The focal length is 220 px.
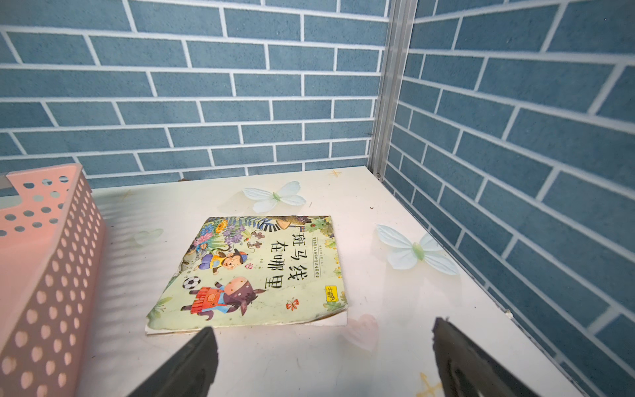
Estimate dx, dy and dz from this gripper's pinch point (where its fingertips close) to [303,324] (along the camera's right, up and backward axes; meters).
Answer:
(-0.017, -0.056, -0.120)

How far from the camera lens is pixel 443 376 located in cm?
8.4

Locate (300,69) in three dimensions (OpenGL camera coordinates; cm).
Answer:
(-3.6, 22.5, -39.5)

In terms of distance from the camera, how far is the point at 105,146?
15.72 inches

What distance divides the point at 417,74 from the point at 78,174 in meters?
0.50

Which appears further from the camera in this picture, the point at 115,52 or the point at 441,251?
the point at 115,52

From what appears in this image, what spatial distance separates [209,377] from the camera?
0.292 ft

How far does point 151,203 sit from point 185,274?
0.627 feet

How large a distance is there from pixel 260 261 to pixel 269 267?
0.054 ft

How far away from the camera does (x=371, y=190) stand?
0.44 meters

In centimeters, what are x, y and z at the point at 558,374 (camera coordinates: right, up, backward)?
(20.8, -13.7, -19.3)

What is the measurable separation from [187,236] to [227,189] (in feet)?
0.41

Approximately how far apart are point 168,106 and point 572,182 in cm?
55.1

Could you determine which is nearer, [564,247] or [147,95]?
[564,247]

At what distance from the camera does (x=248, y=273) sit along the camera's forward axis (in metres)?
0.26

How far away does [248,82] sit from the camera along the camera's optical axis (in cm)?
38.9

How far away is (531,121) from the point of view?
240 mm

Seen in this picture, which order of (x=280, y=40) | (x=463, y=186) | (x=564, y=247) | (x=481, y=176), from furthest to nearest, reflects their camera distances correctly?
(x=280, y=40) → (x=463, y=186) → (x=481, y=176) → (x=564, y=247)

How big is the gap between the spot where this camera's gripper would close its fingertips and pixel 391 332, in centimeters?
15.0

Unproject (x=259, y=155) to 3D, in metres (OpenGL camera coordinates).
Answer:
(-0.125, 0.096, -0.459)

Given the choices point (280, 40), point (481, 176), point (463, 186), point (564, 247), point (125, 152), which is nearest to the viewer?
point (564, 247)

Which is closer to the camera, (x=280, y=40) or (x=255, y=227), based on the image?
(x=255, y=227)

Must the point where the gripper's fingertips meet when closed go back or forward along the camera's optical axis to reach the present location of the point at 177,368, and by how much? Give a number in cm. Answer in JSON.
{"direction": "back", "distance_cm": 2.2}

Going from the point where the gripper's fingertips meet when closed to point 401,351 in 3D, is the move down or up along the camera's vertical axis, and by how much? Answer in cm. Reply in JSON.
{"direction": "down", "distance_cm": 7.2}

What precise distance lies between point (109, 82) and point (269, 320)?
429 mm

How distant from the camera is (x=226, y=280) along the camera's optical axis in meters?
0.25

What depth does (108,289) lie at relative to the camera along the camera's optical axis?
0.775 feet
